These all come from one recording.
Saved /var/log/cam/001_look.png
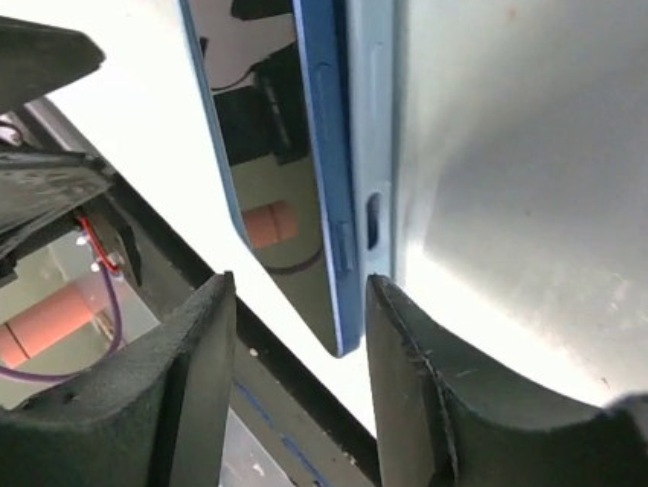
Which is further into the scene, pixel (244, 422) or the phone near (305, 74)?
pixel (244, 422)
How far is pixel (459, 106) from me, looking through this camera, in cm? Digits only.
12.2
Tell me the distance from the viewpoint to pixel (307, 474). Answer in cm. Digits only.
36.3
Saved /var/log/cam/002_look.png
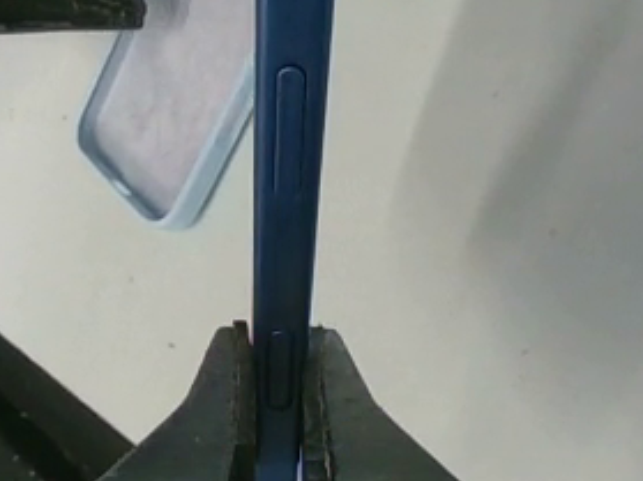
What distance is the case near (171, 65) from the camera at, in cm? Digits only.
34.1
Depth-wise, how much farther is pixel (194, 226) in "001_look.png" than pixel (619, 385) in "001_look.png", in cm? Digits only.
17.0
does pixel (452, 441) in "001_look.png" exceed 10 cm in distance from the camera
no
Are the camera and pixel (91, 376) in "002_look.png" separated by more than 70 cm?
no
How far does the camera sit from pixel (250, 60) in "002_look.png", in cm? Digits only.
31.4
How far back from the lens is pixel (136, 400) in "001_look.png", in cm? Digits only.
7.3
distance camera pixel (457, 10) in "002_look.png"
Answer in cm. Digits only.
26.2
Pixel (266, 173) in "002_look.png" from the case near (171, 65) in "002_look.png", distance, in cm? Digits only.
24.9
